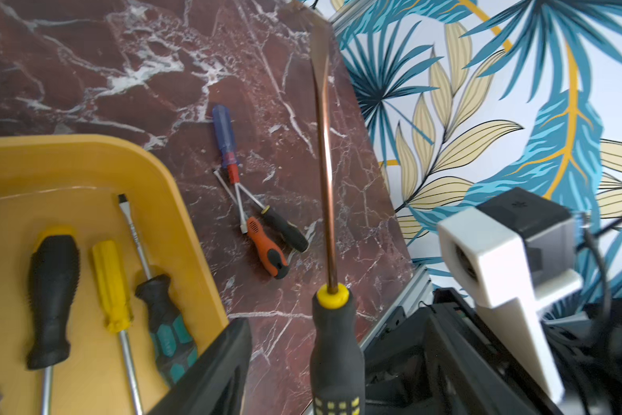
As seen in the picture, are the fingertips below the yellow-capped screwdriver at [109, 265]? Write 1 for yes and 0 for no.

1.

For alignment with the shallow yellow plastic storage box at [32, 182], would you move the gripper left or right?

Left.

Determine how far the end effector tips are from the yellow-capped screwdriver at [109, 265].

Approximately 0.219 metres.

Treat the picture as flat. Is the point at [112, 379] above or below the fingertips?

Below.

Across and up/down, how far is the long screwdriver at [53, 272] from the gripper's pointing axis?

Left by 0.197 metres, down by 0.051 metres.

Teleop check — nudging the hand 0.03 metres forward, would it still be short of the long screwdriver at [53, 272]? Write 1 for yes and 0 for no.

1

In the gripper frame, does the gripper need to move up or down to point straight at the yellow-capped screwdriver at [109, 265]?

Down.

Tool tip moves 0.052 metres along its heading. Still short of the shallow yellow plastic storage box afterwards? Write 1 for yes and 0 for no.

1

